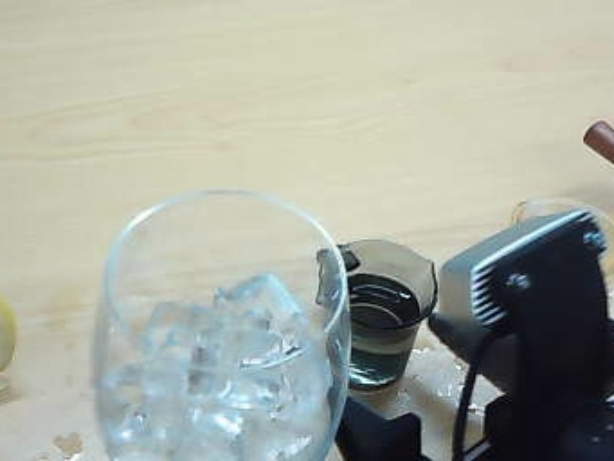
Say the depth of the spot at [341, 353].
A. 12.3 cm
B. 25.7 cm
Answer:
B
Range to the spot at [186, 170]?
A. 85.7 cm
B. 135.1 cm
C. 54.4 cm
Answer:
C
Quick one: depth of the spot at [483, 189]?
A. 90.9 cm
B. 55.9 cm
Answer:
B
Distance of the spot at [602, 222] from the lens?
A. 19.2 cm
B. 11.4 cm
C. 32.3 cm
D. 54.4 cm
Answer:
D
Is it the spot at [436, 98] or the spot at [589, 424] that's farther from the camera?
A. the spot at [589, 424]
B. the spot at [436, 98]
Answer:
B
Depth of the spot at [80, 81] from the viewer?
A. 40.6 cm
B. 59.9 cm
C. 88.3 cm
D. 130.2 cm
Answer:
B
